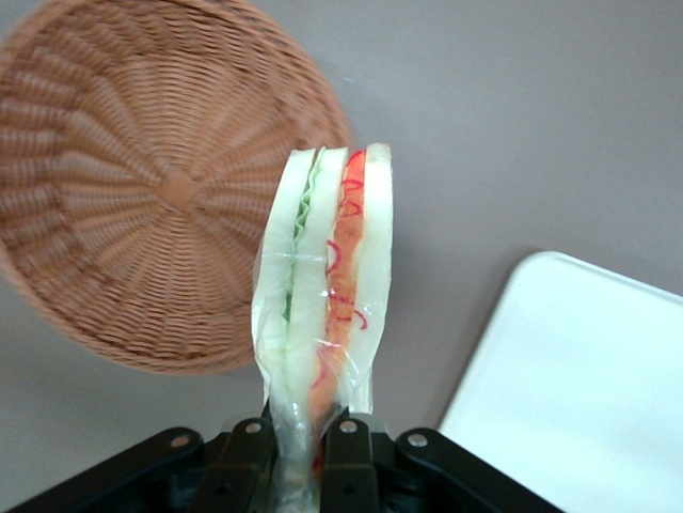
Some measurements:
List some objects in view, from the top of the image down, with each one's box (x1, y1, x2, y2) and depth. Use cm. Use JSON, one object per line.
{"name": "brown wicker basket", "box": [0, 0, 350, 374], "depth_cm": 33.9}
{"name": "white tray", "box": [440, 252, 683, 513], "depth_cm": 39.6}

